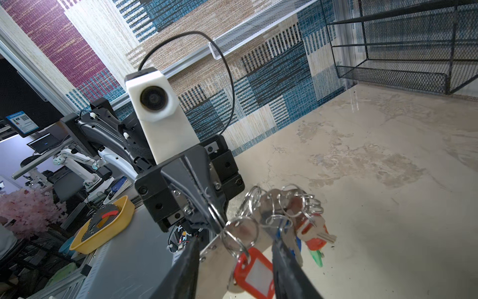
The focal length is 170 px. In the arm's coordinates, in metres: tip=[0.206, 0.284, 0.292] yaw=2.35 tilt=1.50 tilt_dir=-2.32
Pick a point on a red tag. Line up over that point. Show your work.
Red tag: at (254, 274)
Where the gripper would land: (234, 243)
Gap right in the image ≈ 0.005 m
Gap up in the image ≈ -0.011 m
Image right, in the arm's axes = (cos(yaw), sin(yaw)) = (cos(2.35), sin(2.35)) = (-0.703, 0.711)
Image up, in the arm's axes = (-sin(yaw), cos(yaw)) = (-0.711, -0.703)
Move = gap right × image right + gap up × image up = 0.005 × (-0.703, 0.711) + (-0.011) × (-0.711, -0.703) = (0.004, 0.011) m
Goal = tip + move = (0.206, 0.284) + (0.004, 0.011) = (0.210, 0.295) m
Length of the move = √(0.004² + 0.011²) = 0.012 m
Lined up to begin with (within 0.02 m)? 0.012 < 0.02, so yes
